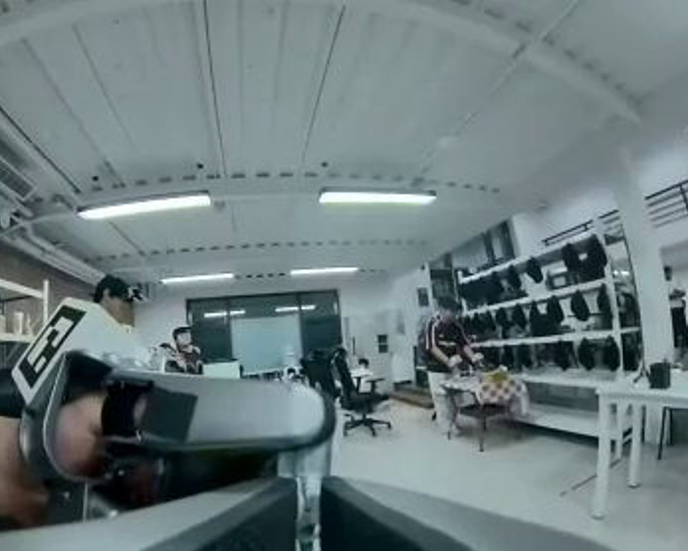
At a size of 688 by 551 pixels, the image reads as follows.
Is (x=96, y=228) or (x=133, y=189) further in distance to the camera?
(x=96, y=228)

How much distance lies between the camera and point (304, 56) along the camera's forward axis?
1.757 m

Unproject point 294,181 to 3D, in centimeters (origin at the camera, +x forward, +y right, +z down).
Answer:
(308.3, -49.8, -99.0)

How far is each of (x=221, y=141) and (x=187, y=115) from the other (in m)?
0.395

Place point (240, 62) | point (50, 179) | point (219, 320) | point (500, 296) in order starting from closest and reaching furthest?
point (240, 62), point (50, 179), point (500, 296), point (219, 320)

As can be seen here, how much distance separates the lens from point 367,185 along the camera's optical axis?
11.169 ft

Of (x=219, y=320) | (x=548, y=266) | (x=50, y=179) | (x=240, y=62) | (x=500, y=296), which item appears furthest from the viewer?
(x=219, y=320)

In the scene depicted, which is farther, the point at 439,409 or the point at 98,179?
the point at 439,409

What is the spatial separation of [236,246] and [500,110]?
12.944 ft

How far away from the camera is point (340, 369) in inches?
148.07

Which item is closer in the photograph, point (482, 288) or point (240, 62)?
point (240, 62)

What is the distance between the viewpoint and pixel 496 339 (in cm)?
341.1

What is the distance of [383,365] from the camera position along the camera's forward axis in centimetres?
479.0

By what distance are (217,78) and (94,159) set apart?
4.462 ft

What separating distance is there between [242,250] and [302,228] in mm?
1150

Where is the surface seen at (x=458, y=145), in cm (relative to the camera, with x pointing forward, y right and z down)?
(291.0, 115.2, -130.9)

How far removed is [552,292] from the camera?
264.9cm

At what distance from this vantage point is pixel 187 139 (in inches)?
88.10

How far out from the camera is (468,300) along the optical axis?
3.873 meters

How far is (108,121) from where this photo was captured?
1.758 metres

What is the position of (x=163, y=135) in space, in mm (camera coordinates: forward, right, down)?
(2107, -1408, -1186)

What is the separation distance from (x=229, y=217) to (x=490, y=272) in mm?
3269

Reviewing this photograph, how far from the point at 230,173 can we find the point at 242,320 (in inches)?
102.83
